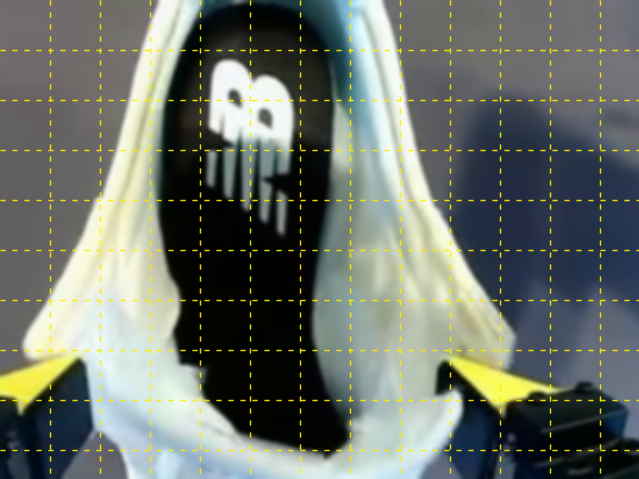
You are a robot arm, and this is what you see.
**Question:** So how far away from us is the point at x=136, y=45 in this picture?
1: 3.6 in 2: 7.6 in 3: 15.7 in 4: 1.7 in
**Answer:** 2: 7.6 in

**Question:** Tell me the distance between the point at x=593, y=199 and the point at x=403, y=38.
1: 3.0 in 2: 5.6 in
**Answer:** 2: 5.6 in

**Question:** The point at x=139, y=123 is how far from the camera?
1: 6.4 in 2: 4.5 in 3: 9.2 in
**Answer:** 2: 4.5 in

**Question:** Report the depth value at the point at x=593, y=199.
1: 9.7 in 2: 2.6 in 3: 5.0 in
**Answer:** 1: 9.7 in

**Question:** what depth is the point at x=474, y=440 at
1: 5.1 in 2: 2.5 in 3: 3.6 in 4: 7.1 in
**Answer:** 3: 3.6 in

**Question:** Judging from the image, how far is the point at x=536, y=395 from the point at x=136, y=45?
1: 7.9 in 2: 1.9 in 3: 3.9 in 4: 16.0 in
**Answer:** 1: 7.9 in

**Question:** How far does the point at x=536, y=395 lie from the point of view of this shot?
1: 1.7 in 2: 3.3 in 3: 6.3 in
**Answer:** 2: 3.3 in

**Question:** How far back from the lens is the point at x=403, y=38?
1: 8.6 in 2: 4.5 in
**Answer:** 1: 8.6 in

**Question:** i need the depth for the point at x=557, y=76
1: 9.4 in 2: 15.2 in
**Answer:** 1: 9.4 in

